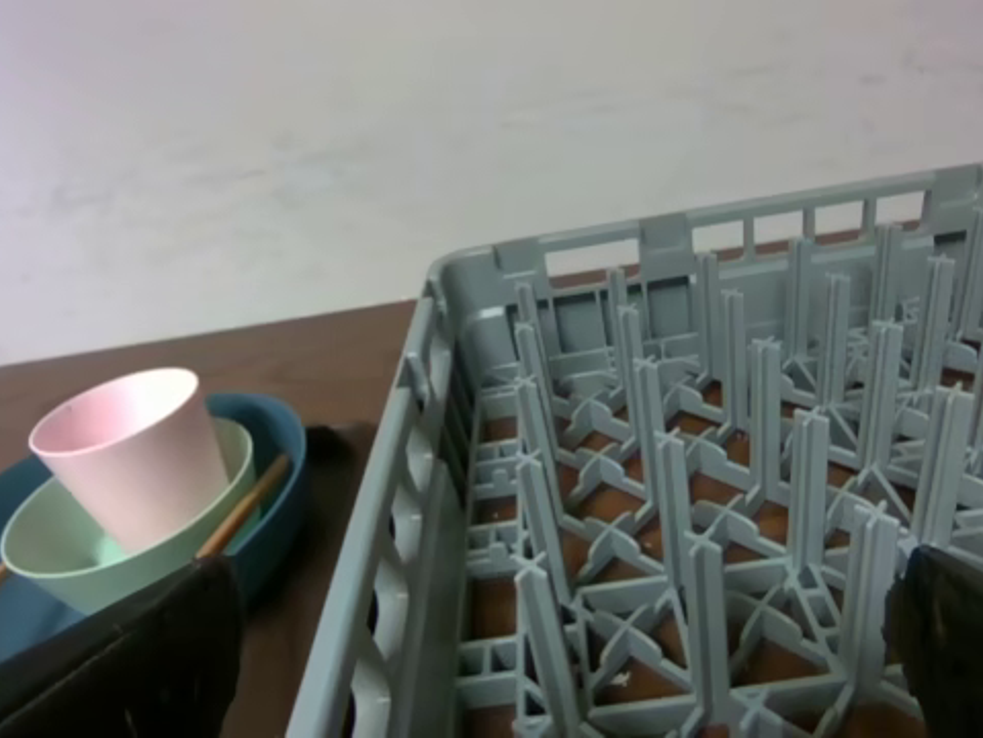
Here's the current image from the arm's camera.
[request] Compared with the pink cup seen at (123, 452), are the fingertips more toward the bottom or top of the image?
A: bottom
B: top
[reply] A: bottom
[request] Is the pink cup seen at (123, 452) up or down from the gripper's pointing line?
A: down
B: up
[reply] A: down
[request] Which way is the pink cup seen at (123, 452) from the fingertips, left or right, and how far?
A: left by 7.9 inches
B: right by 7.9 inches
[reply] A: left by 7.9 inches
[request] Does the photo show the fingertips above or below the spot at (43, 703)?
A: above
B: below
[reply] A: above
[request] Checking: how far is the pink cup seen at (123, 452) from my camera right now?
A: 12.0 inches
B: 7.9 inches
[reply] A: 12.0 inches
